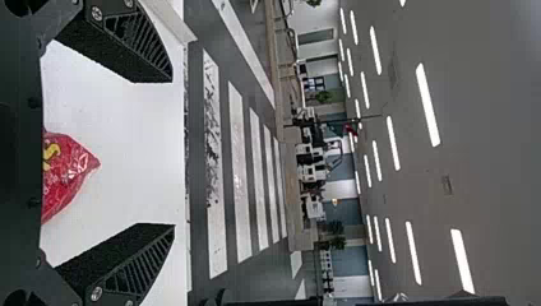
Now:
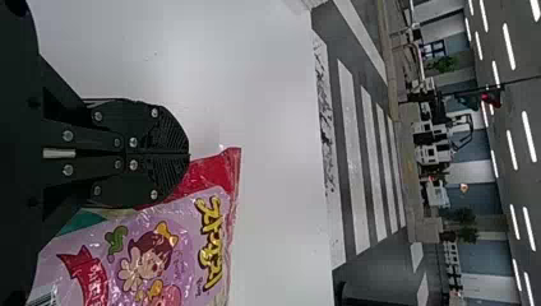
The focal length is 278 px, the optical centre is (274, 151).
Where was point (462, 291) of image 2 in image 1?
[333, 292]
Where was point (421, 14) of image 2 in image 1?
[305, 53]
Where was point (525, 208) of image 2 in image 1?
[375, 217]
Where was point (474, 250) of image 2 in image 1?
[342, 256]
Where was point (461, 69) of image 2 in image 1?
[335, 102]
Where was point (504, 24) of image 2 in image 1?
[362, 73]
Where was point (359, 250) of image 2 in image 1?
[241, 258]
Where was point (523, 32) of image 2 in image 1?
[373, 81]
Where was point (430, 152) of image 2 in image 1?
[310, 171]
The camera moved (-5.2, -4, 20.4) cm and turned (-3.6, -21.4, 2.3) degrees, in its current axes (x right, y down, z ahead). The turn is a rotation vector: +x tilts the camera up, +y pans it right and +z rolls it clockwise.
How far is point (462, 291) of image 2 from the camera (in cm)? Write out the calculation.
In image 1: (333, 292)
Lens distortion: small
With the camera's turn undone = (333, 292) rotated by (3.6, 21.4, -2.3) degrees = (460, 287)
Disparity in y = 287 − 291 = -4 px, too small to triangulate
Depth ≈ 1211.9 cm
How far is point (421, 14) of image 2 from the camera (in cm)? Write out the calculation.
In image 1: (305, 53)
Lens distortion: small
With the camera's turn undone = (305, 53) rotated by (3.6, 21.4, -2.3) degrees = (418, 16)
Disparity in x = 418 − 421 = -3 px, too small to triangulate
Depth ≈ 1239.2 cm
